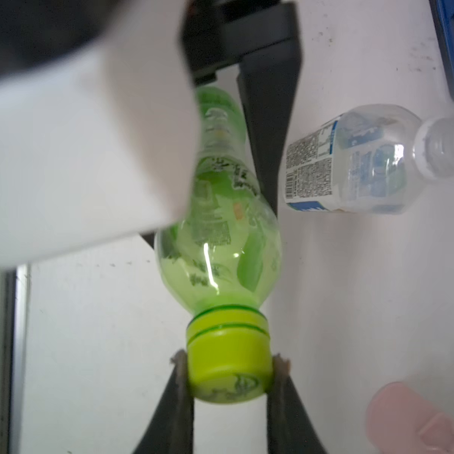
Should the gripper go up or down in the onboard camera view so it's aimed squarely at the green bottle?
It's up.
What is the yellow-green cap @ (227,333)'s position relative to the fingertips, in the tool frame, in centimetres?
I'd say 0.1 cm to the left, 2.1 cm up and 0.2 cm back.
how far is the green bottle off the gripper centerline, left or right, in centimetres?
Roughly 0.5 cm to the left.
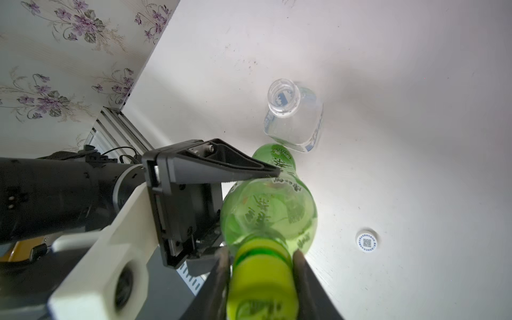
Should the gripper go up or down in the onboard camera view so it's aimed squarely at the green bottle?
It's up.
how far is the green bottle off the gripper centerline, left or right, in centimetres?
Roughly 0.6 cm to the right.
